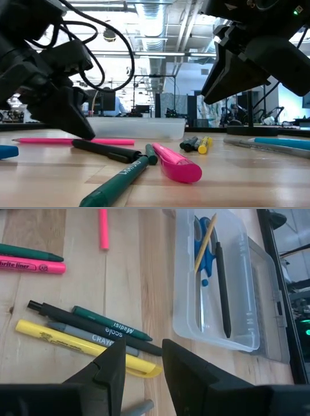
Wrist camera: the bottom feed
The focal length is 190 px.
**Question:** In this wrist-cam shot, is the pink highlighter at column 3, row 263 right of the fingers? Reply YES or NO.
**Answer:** NO

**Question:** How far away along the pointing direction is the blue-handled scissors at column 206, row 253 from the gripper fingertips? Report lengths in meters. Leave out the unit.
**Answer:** 0.193

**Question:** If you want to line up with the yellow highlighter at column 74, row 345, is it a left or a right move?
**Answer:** left

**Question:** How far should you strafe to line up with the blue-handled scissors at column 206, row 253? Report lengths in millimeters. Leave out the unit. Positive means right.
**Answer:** 106

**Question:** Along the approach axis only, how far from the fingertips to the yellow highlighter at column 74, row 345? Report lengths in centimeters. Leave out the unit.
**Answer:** 3.5

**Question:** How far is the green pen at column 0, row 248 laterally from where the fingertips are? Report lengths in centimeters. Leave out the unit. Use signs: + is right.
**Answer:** -10.3

